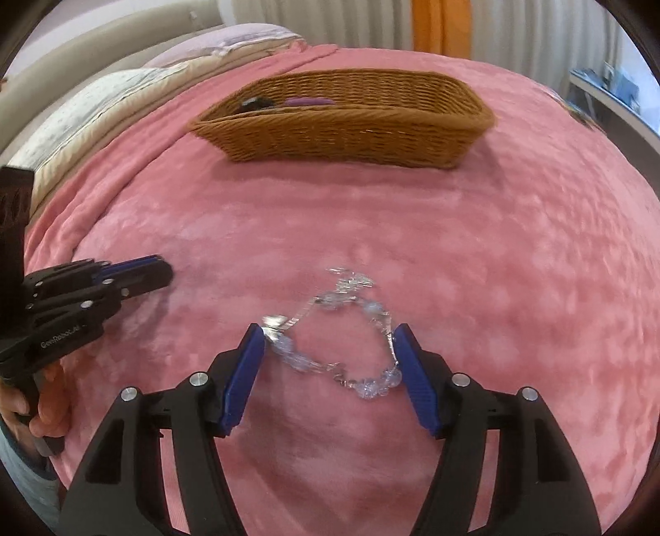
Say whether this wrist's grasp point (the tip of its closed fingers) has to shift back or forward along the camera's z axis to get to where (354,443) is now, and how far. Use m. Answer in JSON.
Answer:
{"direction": "back", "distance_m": 0.040}

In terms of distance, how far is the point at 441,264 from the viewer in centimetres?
13.8

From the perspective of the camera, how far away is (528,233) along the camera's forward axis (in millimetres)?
143

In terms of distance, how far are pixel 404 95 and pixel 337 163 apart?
162 millimetres

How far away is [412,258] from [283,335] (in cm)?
8.5

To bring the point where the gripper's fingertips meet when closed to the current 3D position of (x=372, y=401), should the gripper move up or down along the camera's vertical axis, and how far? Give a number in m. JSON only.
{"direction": "down", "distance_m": 0.022}

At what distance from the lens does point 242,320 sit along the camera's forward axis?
132mm

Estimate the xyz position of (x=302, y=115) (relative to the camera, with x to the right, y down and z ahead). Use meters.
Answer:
(-0.019, -0.113, 0.163)

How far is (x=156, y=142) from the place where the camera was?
319 millimetres

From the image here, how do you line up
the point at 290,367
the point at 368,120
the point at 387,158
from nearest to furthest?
the point at 290,367
the point at 368,120
the point at 387,158

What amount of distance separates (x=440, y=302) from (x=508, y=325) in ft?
0.14

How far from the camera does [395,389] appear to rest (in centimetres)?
10.2

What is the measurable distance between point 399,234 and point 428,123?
84mm

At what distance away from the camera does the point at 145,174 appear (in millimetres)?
277

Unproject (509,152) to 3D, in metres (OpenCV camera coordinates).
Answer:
(0.202, -0.130, 0.210)

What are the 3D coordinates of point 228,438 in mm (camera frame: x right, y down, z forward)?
(-47, 80, 93)

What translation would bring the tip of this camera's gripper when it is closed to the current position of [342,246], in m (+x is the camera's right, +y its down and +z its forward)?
(0.007, -0.050, 0.026)

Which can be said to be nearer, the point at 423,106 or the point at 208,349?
the point at 208,349

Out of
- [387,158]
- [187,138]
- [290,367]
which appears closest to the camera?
[290,367]

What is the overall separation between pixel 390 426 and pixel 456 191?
170mm

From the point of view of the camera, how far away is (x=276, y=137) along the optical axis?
0.20 meters

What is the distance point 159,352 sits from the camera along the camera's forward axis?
12.2cm

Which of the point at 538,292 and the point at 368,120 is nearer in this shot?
the point at 538,292

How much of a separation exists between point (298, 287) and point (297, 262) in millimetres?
18

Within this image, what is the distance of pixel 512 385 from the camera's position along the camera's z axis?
9.1 centimetres

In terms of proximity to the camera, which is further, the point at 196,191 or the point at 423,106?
the point at 423,106

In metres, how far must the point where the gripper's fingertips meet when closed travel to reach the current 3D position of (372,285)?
0.04
